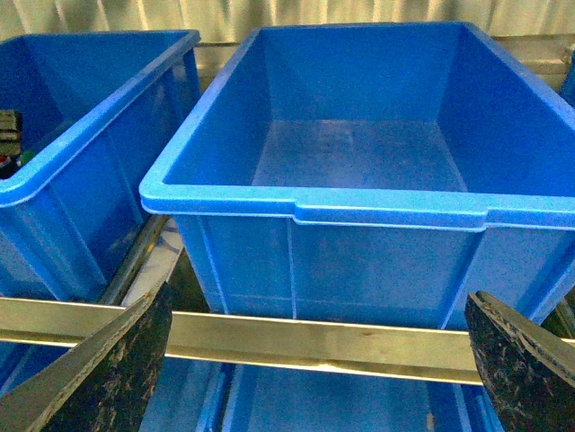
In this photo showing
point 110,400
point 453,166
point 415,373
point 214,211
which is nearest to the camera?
point 110,400

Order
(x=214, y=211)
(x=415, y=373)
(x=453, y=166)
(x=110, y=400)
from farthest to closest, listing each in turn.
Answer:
(x=453, y=166) → (x=415, y=373) → (x=214, y=211) → (x=110, y=400)

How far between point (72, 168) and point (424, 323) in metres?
0.36

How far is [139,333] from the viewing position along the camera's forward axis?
8.1cm

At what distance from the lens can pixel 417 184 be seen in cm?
53.9

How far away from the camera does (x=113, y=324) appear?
0.260 feet

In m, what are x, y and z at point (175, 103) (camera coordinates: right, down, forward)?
(-0.177, -0.186, 0.567)

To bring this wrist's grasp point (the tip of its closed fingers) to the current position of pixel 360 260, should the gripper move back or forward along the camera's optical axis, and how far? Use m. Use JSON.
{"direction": "forward", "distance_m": 0.175}

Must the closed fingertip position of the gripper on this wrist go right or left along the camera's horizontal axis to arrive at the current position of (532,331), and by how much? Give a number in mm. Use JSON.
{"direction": "right", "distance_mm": 46}

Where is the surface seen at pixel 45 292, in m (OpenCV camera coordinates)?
(-0.259, 0.078, 0.380)

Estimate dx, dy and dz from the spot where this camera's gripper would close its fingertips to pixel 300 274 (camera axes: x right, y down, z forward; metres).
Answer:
(0.004, 0.023, 0.199)

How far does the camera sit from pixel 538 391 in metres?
0.07

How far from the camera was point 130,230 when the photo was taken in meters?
0.45

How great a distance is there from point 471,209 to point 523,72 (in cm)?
27.9

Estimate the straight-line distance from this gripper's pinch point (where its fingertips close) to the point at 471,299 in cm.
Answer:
4.4

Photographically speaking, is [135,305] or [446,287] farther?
[446,287]

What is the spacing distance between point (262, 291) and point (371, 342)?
4.32 inches

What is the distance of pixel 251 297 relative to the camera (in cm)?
33.4

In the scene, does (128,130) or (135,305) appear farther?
(128,130)

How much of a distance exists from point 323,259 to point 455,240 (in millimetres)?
96

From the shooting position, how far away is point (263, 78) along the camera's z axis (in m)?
0.63

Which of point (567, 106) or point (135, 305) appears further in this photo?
point (567, 106)

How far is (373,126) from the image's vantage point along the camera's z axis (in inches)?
26.66

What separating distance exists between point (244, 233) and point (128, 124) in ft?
0.83

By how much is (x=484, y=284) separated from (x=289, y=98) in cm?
51.2

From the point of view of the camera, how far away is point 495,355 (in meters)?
0.09

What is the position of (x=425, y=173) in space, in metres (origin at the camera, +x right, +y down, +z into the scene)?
(0.217, -0.073, 0.558)
